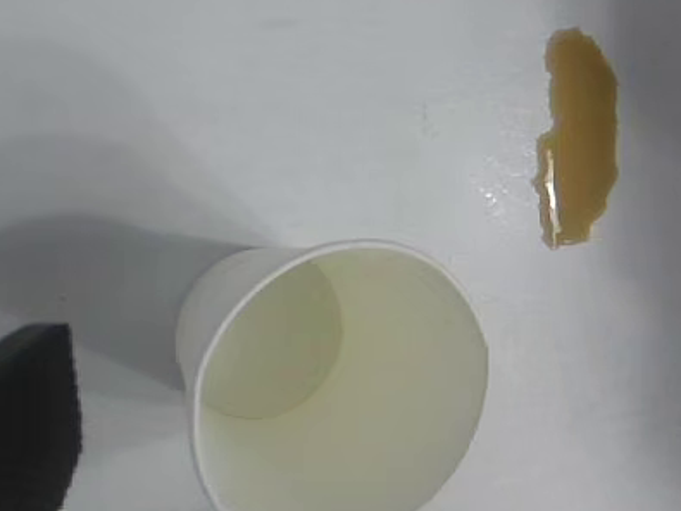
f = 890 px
Picture-wise, does getting the amber stain to the white cup require moving it down or up?
=> down
Relative position in the image: is the white cup right or left of the amber stain?
=> left
